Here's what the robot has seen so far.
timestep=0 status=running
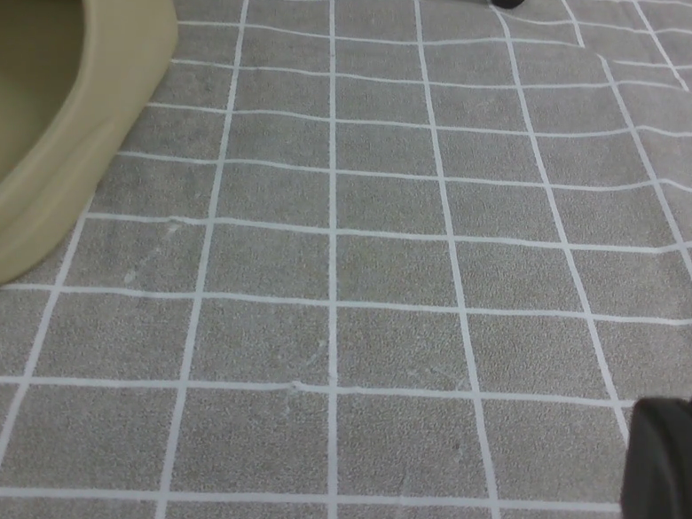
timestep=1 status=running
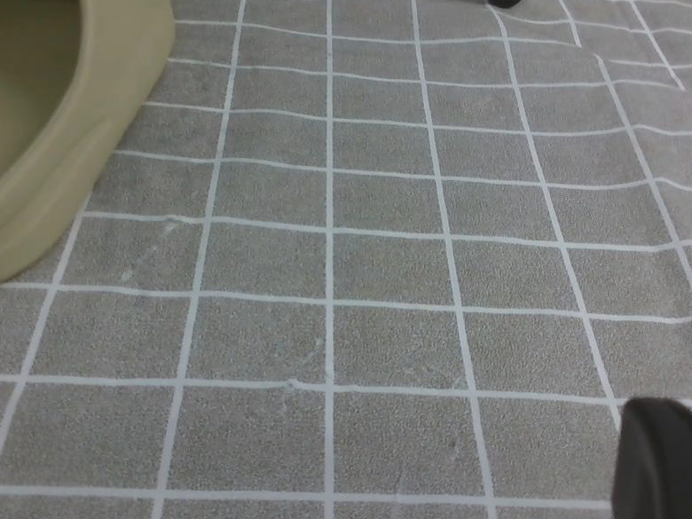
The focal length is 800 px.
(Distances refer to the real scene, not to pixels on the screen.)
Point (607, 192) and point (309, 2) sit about 21 centimetres from each other.
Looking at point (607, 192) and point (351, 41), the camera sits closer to point (607, 192).
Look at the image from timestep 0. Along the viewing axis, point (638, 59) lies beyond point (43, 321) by 18 centimetres.
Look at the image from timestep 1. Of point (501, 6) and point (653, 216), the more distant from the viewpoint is point (501, 6).
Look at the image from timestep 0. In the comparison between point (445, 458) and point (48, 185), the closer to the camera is point (445, 458).
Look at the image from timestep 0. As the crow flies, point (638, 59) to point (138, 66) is 28 centimetres.
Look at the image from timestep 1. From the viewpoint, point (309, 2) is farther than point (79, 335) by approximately 19 centimetres.
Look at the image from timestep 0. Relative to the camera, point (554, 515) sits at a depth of 24 centimetres.
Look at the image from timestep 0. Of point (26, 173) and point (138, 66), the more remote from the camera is point (138, 66).
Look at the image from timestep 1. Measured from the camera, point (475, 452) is 25 centimetres away.
